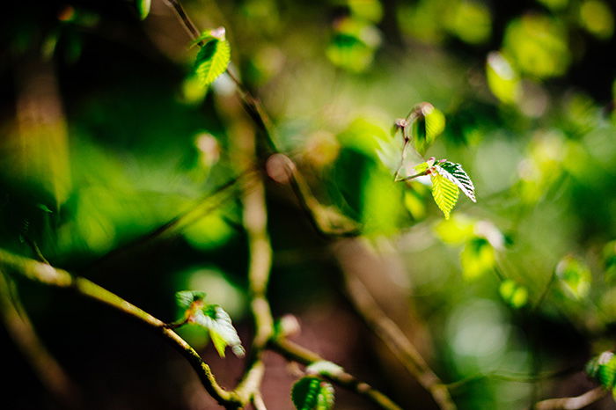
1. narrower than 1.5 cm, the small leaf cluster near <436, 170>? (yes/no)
no
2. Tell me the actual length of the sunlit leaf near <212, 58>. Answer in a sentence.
The longest side of the sunlit leaf near <212, 58> is approximately 2.8 cm.
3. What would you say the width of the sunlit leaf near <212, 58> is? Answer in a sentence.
Width-wise, the sunlit leaf near <212, 58> comes in at 1.6 cm.
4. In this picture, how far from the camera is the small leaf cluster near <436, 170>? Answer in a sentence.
The z-distance from the camera to the small leaf cluster near <436, 170> is 23.1 cm.
